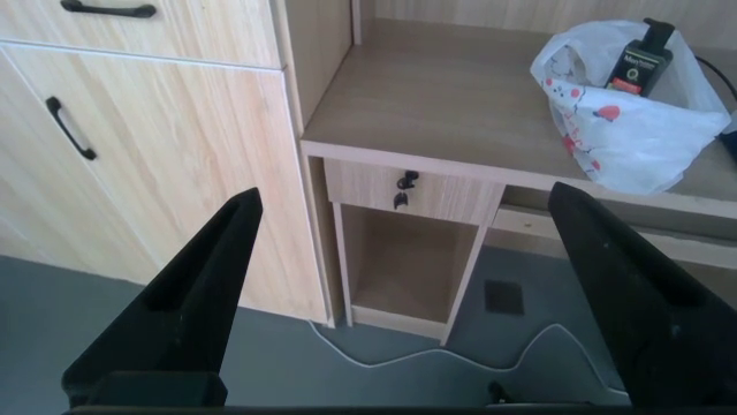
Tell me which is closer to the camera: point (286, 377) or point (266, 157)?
point (266, 157)

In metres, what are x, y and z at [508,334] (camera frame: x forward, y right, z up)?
(0.974, 0.356, -0.305)

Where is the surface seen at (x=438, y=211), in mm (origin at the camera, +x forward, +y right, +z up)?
(598, 109, 6)

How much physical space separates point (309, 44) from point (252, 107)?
11.3 cm

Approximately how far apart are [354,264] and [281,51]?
0.519 meters

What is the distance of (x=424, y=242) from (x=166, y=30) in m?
0.761

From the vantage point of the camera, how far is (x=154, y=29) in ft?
1.469

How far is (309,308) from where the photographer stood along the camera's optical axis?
0.889m

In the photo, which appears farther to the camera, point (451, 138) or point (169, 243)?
point (169, 243)

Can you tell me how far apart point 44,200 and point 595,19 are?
3.692 ft

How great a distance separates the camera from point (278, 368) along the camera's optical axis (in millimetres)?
927

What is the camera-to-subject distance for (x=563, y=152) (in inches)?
20.56

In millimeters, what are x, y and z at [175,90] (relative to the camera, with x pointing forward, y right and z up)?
(504, -257, 166)

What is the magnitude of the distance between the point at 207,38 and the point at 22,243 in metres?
0.873

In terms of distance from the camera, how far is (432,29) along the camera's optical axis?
0.742 meters

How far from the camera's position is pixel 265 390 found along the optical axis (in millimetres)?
897

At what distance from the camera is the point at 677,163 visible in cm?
46.7

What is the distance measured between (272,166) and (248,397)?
1.978ft

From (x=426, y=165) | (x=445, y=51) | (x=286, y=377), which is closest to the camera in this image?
(x=426, y=165)

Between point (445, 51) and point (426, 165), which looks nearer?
point (426, 165)

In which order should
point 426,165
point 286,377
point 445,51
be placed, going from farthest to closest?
point 286,377
point 445,51
point 426,165

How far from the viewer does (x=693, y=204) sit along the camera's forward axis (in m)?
0.482

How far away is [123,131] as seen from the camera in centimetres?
57.7
